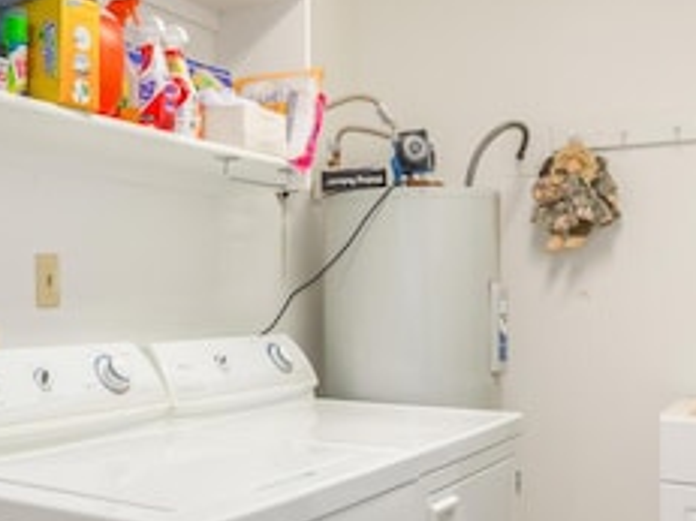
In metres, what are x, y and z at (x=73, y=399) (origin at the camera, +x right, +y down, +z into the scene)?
(-0.51, 0.26, 1.64)

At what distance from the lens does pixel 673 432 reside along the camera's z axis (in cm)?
240

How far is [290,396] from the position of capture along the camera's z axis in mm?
2305

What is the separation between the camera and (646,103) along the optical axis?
114 inches

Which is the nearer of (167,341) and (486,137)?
(167,341)

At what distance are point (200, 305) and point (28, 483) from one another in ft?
3.49

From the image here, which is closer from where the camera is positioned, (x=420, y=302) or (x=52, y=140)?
(x=52, y=140)

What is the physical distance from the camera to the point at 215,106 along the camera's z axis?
202cm

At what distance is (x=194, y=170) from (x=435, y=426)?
0.83m

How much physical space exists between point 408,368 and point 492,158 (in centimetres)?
83

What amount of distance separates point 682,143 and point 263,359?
1.38 metres

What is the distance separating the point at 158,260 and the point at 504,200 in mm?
1276

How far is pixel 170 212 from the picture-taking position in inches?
87.4

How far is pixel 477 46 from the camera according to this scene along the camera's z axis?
3094 millimetres

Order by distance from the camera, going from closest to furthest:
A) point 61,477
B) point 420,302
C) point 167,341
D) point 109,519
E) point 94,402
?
point 109,519
point 61,477
point 94,402
point 167,341
point 420,302

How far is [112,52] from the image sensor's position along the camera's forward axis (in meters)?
1.68

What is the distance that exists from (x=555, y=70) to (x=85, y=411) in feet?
6.29

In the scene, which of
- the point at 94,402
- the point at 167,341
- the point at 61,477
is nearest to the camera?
the point at 61,477

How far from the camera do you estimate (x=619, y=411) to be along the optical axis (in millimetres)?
2883

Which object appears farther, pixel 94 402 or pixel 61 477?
pixel 94 402

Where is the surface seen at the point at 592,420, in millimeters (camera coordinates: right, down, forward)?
(697, 481, 2912)

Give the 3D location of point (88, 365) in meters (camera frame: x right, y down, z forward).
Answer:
(-0.50, 0.20, 1.72)

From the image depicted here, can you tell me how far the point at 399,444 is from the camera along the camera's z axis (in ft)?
5.69
